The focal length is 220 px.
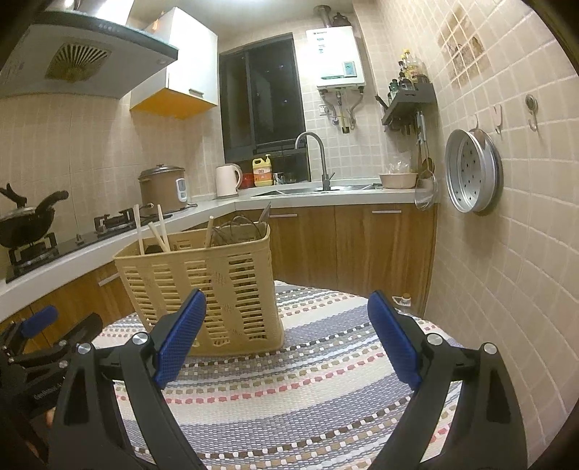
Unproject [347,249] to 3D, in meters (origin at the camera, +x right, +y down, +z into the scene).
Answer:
(0.289, 0.066, 1.079)

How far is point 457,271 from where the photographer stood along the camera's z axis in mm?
688

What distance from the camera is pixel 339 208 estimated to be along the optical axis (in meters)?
1.03

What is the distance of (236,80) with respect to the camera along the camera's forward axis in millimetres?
1582

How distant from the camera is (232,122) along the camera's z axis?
5.577 feet

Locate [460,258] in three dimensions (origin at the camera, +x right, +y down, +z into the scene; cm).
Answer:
(66.1, 8.7, 67.3)

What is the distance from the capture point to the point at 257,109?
1.61 meters

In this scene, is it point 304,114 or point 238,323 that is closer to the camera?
point 238,323

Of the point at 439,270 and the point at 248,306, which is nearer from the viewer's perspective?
the point at 248,306

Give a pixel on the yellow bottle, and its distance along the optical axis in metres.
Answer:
(262,172), 1.711 metres

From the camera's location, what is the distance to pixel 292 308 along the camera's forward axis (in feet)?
1.10

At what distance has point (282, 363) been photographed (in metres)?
0.23

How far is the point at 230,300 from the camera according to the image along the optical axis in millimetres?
224

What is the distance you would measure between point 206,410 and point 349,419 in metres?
0.14

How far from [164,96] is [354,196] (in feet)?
3.97

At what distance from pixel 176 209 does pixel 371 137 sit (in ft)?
4.41

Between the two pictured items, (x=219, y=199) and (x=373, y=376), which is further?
(x=219, y=199)

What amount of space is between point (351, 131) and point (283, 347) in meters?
1.54
